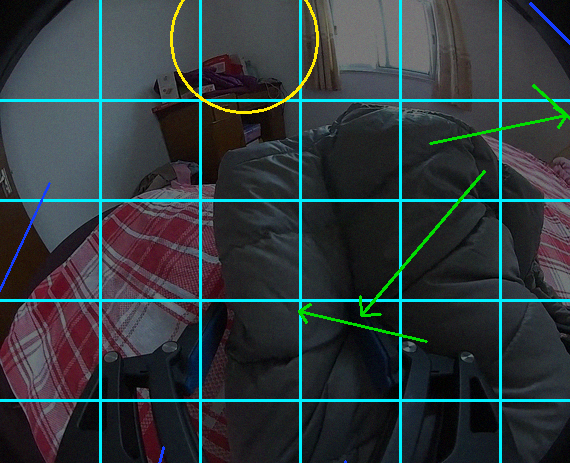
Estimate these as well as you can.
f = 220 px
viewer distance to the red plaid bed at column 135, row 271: 0.19 meters
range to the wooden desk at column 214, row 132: 1.20 meters
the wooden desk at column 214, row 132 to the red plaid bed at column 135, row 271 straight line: 1.29 meters
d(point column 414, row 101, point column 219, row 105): 1.65 meters
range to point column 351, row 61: 1.45 meters
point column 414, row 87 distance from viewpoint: 1.32 meters
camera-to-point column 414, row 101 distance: 1.41 meters
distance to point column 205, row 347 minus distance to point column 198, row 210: -0.16 meters
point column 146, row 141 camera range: 1.24 meters
